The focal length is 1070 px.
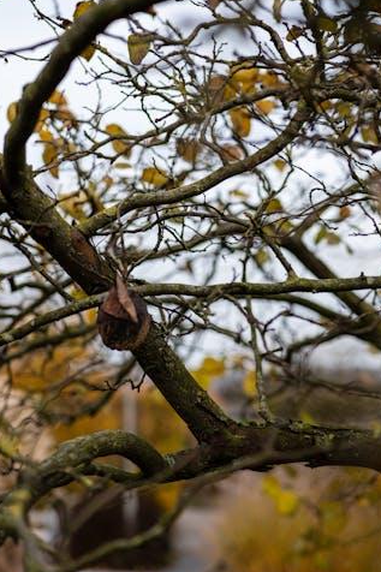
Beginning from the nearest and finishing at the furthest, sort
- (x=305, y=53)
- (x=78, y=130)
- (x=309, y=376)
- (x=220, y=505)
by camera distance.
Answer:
1. (x=305, y=53)
2. (x=78, y=130)
3. (x=309, y=376)
4. (x=220, y=505)

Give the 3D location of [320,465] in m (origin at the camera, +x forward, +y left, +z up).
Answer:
(3.54, -0.43, -0.60)

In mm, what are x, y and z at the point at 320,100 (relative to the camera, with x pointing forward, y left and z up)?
(3317, -404, 577)

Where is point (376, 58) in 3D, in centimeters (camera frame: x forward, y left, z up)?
(358, -62, 76)

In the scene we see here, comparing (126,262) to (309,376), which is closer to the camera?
(126,262)

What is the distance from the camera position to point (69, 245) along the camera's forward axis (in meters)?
3.21

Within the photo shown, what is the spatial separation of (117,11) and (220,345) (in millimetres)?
4170

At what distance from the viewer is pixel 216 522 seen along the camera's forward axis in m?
12.1

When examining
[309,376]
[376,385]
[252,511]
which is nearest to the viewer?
[309,376]

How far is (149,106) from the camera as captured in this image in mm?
4004

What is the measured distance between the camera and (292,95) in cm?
324

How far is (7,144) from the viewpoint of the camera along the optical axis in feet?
9.55

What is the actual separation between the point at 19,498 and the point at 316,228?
147 inches

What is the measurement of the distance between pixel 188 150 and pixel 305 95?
161cm

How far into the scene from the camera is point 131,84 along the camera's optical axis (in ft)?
12.9

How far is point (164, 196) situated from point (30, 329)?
592mm

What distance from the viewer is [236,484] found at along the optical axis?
13472 mm

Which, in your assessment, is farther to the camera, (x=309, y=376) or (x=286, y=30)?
(x=309, y=376)

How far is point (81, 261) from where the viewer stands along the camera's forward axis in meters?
3.22

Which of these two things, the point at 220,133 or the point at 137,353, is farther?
the point at 220,133

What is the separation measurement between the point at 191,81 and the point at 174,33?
29cm

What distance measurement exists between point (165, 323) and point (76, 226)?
45 cm

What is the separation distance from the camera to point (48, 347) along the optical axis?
19.1 feet
